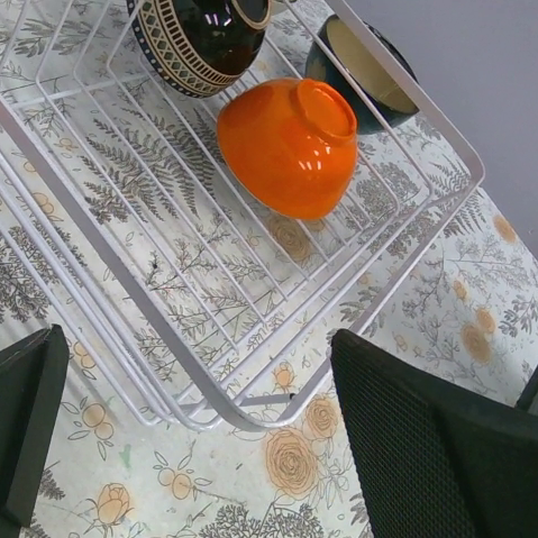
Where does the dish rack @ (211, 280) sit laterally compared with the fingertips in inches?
right by 0.3 in
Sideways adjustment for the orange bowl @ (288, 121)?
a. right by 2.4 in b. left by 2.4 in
a.
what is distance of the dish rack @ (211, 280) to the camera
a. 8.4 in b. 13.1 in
b.
